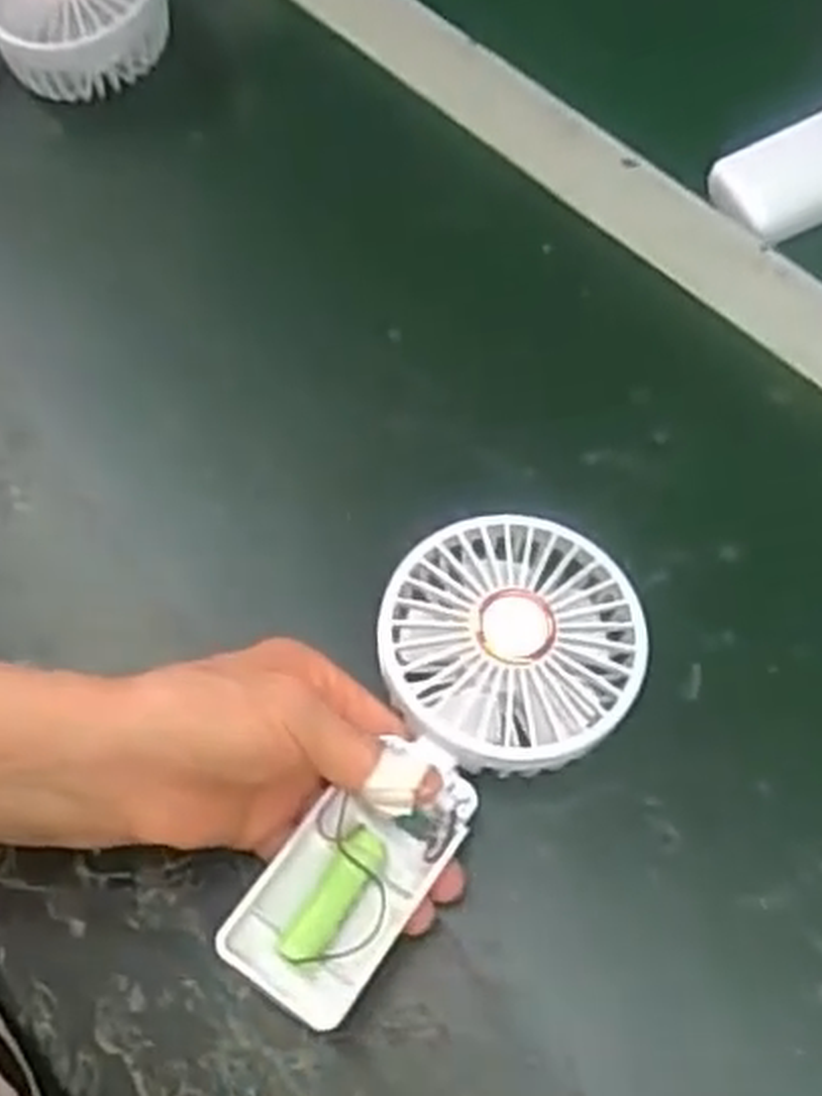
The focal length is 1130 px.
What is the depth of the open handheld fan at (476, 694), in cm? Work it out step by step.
Edges: (600, 547), (219, 957)
Real size ≈ 18.5 cm
Size in the image = √((600 − 219)² + (957 − 547)²) = 560 px
Distance = focal length × real size / size in the image = 1130 × 18.5 / 560 = 37.3 cm
